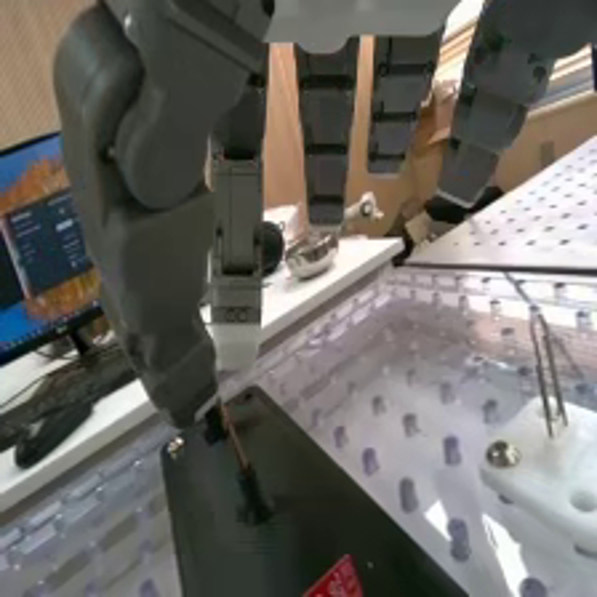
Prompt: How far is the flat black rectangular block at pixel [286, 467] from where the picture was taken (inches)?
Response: 6.5

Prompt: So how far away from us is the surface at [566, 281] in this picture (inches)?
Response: 8.7

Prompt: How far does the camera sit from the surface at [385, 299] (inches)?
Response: 12.3

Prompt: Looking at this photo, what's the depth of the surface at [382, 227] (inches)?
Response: 126.9

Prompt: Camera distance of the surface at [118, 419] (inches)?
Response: 20.7

